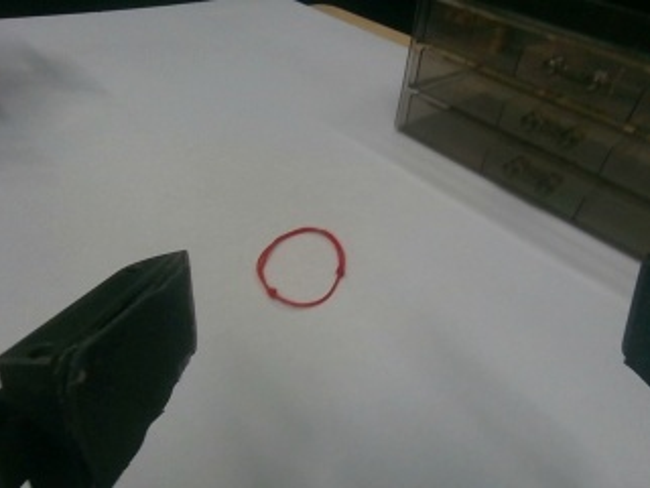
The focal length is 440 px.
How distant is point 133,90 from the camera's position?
1.235ft

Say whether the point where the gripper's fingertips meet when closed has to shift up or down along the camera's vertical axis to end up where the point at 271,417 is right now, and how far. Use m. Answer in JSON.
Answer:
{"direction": "down", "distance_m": 0.060}

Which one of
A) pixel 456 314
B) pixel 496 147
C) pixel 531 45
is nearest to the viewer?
pixel 456 314

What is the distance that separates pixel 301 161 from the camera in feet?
1.02

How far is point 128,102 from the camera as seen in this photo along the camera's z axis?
1.179 feet

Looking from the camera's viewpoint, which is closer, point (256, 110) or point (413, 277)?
point (413, 277)

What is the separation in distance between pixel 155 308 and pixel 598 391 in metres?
0.19

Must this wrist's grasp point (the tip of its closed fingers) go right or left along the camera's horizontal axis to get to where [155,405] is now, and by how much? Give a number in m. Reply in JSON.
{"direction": "left", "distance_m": 0.047}

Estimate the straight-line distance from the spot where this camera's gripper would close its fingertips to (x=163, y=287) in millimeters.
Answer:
56

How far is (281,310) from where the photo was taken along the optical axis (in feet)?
0.69

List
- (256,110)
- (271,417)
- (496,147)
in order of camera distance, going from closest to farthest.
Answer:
(271,417), (496,147), (256,110)

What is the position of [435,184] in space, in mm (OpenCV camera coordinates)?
(77, -41, 300)

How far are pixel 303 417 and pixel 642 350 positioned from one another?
0.408 ft

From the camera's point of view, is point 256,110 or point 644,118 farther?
point 256,110

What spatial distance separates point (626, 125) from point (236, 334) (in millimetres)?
231

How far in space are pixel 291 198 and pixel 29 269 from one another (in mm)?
139

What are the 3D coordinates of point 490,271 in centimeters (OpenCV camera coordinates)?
(9.2, 1.5, 23.7)

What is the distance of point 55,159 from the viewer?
29.4 centimetres

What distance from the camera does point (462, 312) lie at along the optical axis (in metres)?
0.21

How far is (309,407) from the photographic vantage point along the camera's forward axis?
0.17m

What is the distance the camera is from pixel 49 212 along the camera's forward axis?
0.838 feet

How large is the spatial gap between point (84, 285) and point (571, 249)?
265mm

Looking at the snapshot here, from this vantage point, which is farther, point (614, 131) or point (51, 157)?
point (51, 157)

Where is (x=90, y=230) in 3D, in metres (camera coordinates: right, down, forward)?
(-0.124, -0.007, 0.246)

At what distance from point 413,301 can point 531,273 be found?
0.244ft

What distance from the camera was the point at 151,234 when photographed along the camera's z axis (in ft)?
0.81

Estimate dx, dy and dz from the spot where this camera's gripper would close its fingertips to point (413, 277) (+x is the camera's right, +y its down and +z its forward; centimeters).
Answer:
(2.9, 1.1, 12.0)
